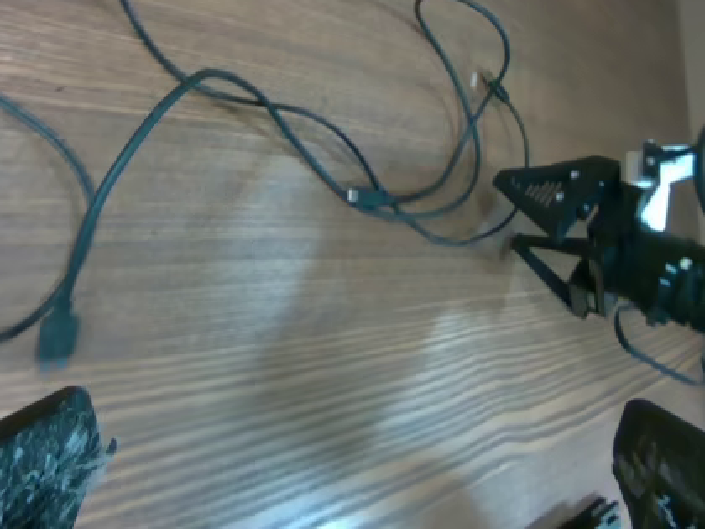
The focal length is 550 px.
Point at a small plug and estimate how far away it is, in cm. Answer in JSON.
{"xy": [57, 333], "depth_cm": 24.8}
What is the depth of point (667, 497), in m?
0.081
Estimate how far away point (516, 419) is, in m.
0.480
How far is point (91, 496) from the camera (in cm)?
25.2
